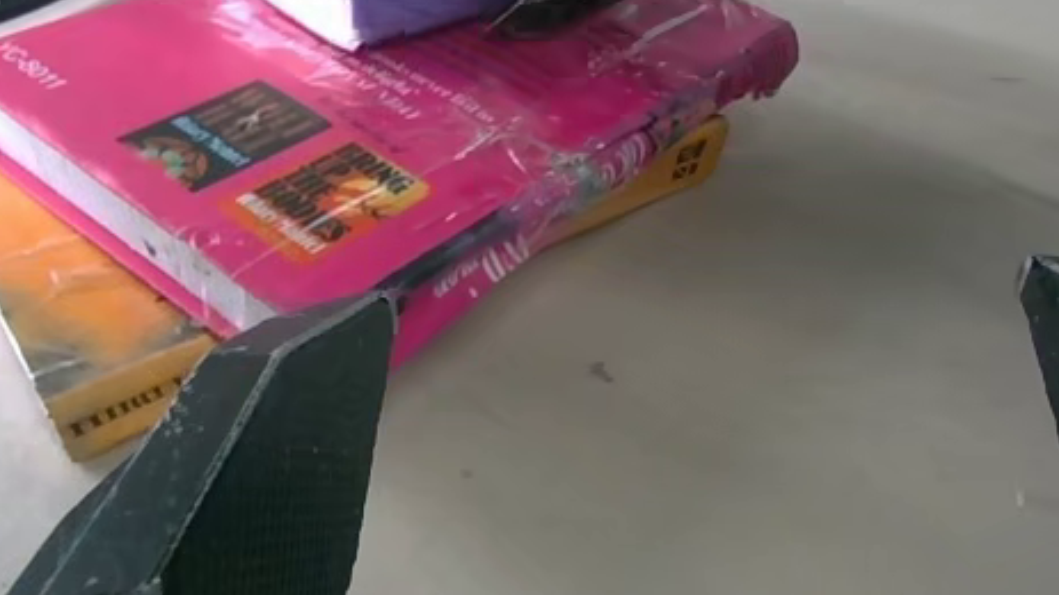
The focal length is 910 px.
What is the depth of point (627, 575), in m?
0.202
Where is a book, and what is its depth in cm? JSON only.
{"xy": [271, 170], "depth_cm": 23.4}
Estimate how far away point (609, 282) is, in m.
0.281
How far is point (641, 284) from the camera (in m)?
0.282
